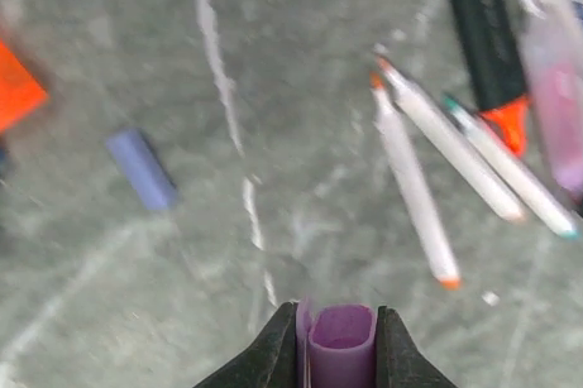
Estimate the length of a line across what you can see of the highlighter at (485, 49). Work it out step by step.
Real span ≈ 2.3 cm
Edges: (464, 55), (515, 42)
Span in pixels = √((515 - 464)² + (55 - 42)²) = 53 px
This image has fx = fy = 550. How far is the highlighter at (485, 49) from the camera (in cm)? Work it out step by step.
Distance from the camera = focal length × real span / span in pixels = 550 × 2.3 / 53 = 23.9 cm
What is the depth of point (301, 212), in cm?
24.2
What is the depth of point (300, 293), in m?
0.254
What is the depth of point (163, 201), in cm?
21.2
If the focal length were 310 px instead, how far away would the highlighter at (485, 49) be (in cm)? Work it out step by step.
Distance from the camera = focal length × real span / span in pixels = 310 × 2.3 / 53 = 13.5 cm
